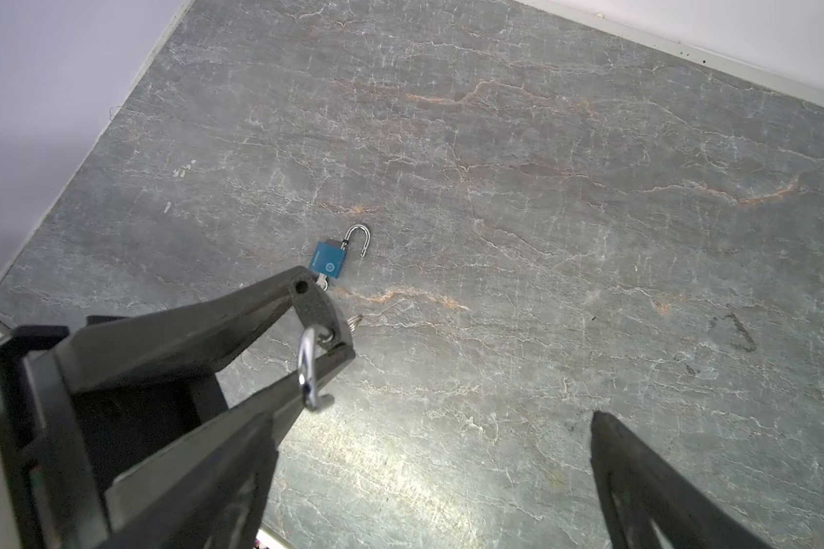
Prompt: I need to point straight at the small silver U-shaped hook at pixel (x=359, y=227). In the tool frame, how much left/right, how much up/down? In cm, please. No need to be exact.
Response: You'd move 9 cm left and 8 cm down.

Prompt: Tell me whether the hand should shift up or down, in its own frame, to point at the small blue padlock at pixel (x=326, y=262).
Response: The gripper should go down.

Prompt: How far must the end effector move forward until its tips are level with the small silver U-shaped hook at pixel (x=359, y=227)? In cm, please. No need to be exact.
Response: Around 33 cm to go.

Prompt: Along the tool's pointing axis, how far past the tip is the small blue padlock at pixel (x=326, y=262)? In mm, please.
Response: 294 mm forward.

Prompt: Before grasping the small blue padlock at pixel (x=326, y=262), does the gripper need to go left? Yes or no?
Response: Yes

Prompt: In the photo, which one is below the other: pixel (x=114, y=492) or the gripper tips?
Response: In the photo, pixel (x=114, y=492) is below the gripper tips.

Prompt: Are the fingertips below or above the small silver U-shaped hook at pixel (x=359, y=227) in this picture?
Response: The fingertips appear below the small silver U-shaped hook at pixel (x=359, y=227) in the picture.

